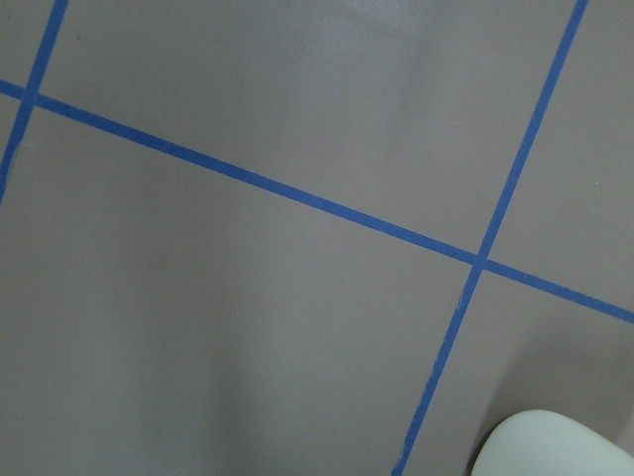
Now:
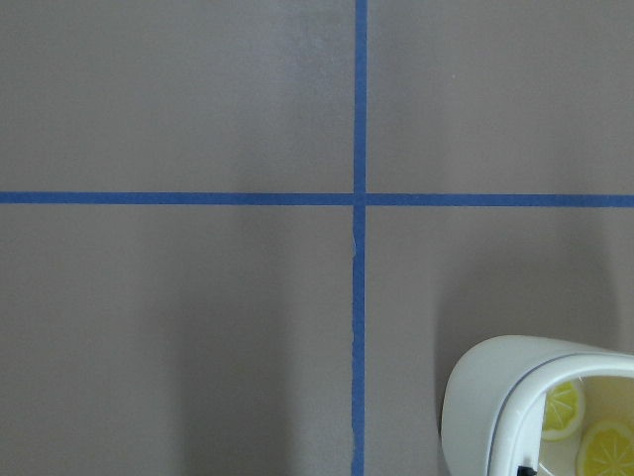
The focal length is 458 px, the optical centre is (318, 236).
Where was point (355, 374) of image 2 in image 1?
[422, 403]
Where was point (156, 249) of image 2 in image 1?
[290, 246]
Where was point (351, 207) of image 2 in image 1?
[470, 266]
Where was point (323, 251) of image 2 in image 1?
[434, 296]
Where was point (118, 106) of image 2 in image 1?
[296, 97]
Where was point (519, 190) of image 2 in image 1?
[604, 298]
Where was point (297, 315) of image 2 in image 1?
[393, 343]
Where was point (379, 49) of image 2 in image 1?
[547, 134]
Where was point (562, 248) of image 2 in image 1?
[615, 353]
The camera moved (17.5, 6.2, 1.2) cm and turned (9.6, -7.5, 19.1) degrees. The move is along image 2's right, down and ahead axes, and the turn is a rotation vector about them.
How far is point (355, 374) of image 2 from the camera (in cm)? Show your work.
Match in image 1: (422, 403)
Lens distortion: small
Corrected for the turn = (422, 403) rotated by (-9.6, 7.5, -19.1) degrees = (567, 445)
Disparity in x = 567 - 355 = 212 px
Pixels from centre = 567 - 318 = 249 px
Depth = (focal length × move right - pixels from centre × move ahead) / disparity = (458 × 17.5 - 249 × 1.2) / 212 = (8015 - 298.8) / 212 = 7716.2 / 212 = 36.4 cm
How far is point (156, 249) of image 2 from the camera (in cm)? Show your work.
Match in image 1: (290, 246)
Lens distortion: small
Corrected for the turn = (290, 246) rotated by (-9.6, 7.5, -19.1) degrees = (367, 321)
Disparity in x = 367 - 156 = 211 px
Pixels from centre = 367 - 318 = 49 px
Depth = (focal length × move right - pixels from centre × move ahead) / disparity = (458 × 17.5 - 49 × 1.2) / 211 = (8015 - 58.8) / 211 = 7956.2 / 211 = 37.7 cm
